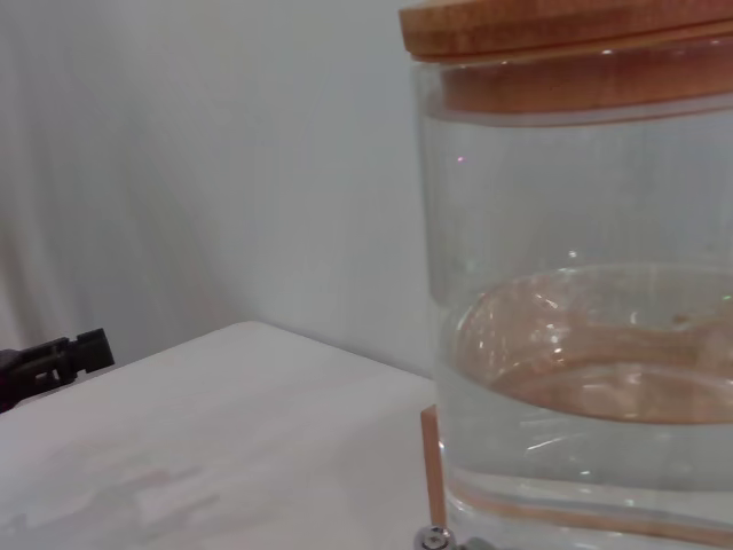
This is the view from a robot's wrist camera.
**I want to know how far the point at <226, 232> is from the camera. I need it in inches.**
32.3 in.

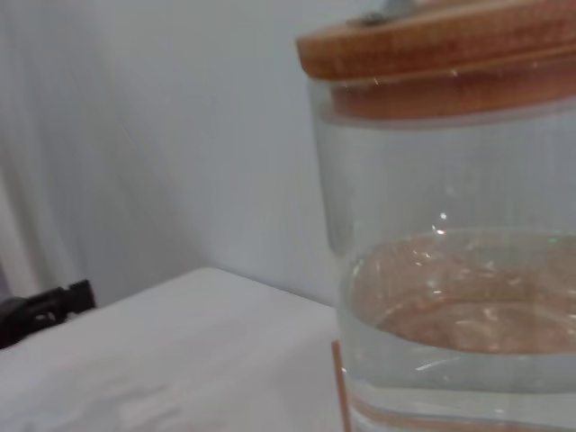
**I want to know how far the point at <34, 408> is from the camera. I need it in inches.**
22.2 in.

